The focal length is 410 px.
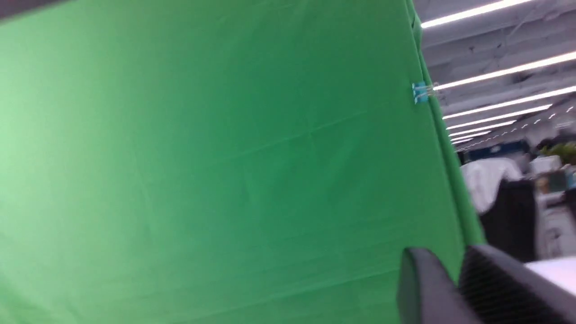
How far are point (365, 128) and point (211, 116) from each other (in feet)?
0.821

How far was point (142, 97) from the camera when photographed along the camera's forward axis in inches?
26.78

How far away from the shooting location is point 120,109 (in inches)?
27.08

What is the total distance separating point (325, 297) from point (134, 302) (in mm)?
335

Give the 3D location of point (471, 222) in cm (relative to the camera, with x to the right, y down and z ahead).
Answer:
(27.1, 8.2, 63.5)

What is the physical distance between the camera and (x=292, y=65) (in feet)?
2.113

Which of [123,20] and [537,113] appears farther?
[537,113]

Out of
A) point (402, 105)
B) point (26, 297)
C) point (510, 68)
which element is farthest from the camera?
point (510, 68)

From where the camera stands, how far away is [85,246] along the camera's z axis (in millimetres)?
722

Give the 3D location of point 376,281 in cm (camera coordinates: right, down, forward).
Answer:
(12.9, 17.9, 65.7)

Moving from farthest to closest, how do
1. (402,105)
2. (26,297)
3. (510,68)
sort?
(510,68), (26,297), (402,105)

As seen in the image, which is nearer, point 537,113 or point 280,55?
point 280,55

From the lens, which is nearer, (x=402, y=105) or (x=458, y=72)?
(x=402, y=105)

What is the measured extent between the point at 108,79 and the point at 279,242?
1.292 ft

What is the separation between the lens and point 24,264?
742mm

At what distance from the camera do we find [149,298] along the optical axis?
28.10 inches

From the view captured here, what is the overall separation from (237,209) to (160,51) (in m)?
0.287

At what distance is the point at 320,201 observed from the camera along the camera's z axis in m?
0.657

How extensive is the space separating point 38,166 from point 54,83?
149mm

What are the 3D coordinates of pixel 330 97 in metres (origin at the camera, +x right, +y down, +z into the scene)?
(0.054, -0.112, 0.639)

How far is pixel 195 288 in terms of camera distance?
2.299 ft

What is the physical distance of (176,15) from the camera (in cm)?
65.9

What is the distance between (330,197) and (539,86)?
5.187 m
